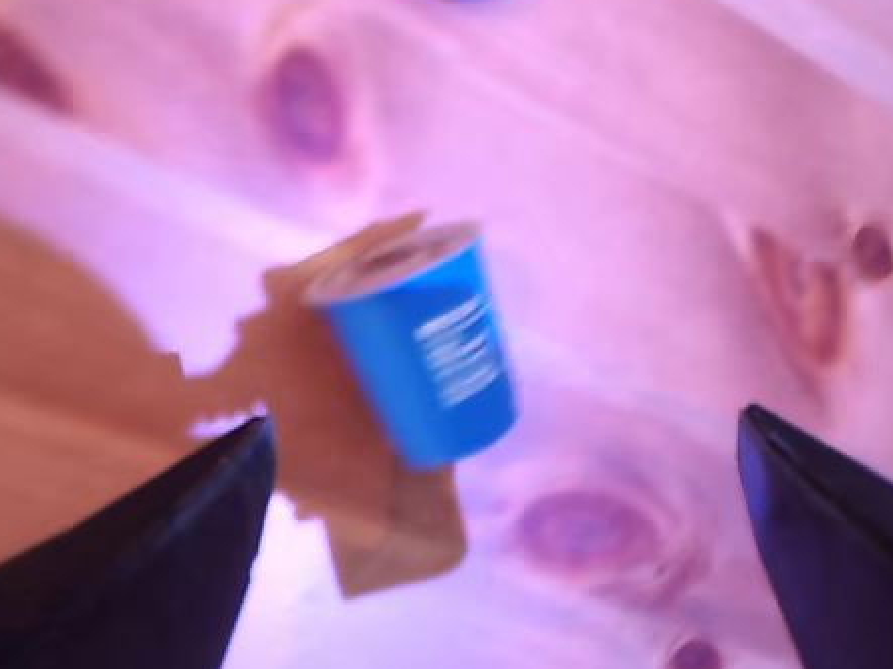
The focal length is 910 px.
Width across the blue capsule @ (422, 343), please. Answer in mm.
26 millimetres, roughly.

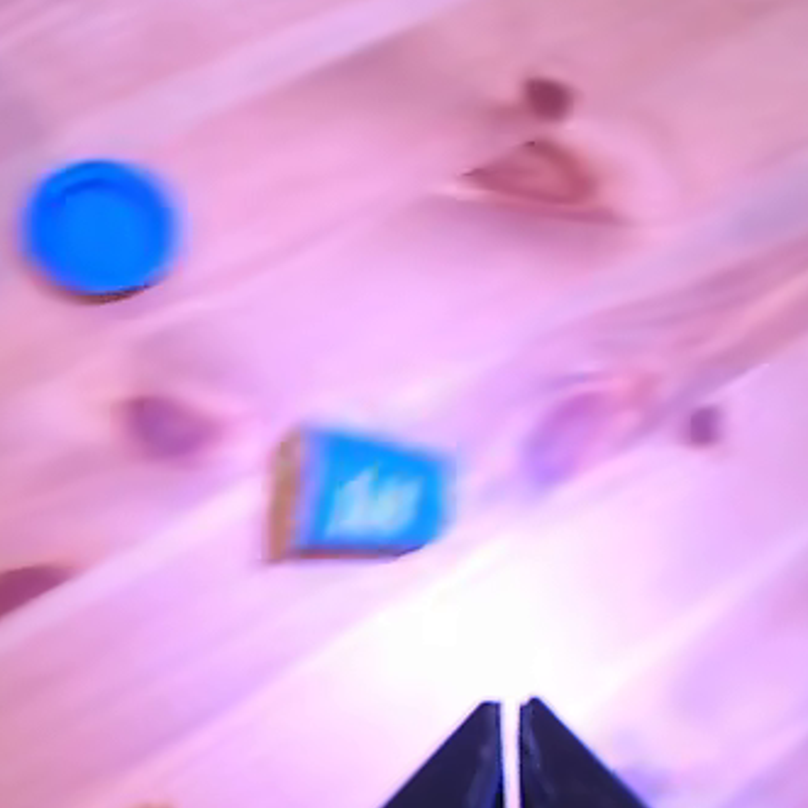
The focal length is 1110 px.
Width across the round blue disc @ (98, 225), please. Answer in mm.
38 millimetres, roughly.

